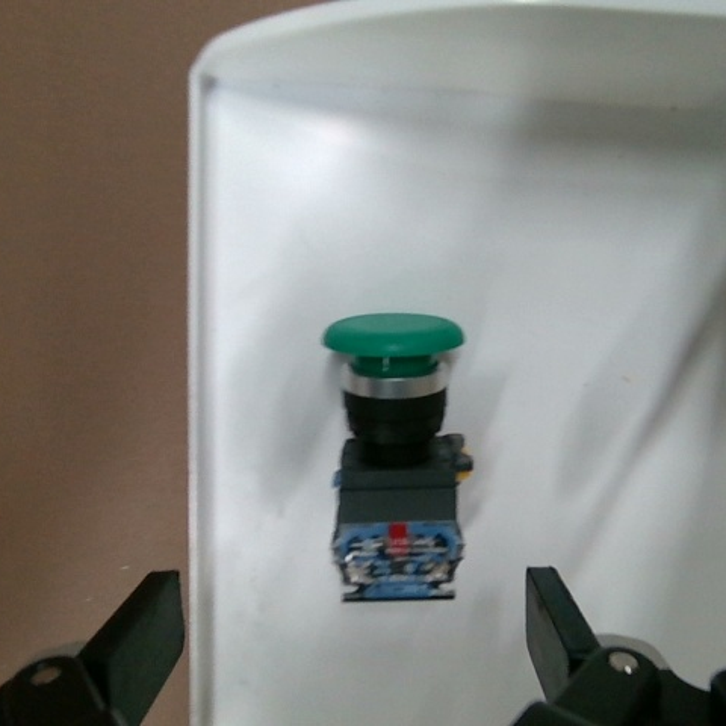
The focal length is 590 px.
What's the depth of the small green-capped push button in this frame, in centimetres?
About 21.8 centimeters.
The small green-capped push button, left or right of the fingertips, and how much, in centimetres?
Right 1.1 centimeters.
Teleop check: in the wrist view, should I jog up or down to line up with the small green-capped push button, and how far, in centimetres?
Up 6.1 centimeters.
